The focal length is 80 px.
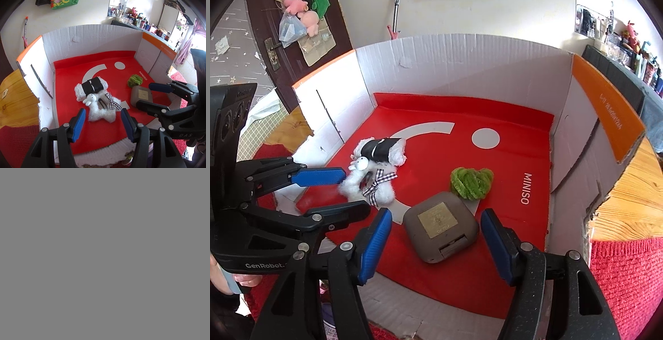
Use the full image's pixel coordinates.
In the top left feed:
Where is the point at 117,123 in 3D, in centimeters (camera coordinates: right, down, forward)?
(2.4, 5.7, 12.6)

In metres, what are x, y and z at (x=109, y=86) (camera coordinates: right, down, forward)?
(0.013, -0.008, 0.174)

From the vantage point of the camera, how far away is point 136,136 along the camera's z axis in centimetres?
6.2

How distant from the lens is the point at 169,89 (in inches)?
4.83

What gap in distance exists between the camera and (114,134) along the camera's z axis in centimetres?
11.3

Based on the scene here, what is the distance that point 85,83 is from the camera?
0.482ft

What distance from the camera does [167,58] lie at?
0.455 feet

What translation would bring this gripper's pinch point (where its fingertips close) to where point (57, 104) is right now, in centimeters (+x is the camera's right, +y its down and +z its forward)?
(-9.1, -0.7, 0.4)

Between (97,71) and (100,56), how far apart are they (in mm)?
48

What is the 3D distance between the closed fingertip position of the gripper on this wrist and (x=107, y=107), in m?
0.010

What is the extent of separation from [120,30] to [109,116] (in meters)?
0.209

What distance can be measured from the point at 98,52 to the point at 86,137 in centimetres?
20.0

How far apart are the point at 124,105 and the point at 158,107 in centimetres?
7.0

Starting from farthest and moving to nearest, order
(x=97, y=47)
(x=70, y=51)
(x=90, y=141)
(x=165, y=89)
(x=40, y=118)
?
(x=97, y=47), (x=70, y=51), (x=165, y=89), (x=90, y=141), (x=40, y=118)

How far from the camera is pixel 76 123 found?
0.080m

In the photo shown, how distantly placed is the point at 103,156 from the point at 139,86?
0.147 metres

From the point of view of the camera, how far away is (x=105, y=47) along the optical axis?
0.196 meters

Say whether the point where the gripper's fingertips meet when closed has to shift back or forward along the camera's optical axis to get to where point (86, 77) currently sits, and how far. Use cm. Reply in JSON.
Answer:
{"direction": "forward", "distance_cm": 5.1}

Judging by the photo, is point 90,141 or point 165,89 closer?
point 90,141

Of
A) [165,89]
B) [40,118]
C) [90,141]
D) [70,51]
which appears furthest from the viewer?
[70,51]

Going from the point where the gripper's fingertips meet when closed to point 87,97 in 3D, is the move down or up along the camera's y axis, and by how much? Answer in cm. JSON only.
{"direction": "up", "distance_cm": 2.1}

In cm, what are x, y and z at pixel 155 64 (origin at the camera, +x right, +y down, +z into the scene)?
(15.1, -7.4, 18.6)

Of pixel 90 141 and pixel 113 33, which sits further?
pixel 113 33

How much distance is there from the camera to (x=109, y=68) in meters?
0.210

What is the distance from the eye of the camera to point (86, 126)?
118mm

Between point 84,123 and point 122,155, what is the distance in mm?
78
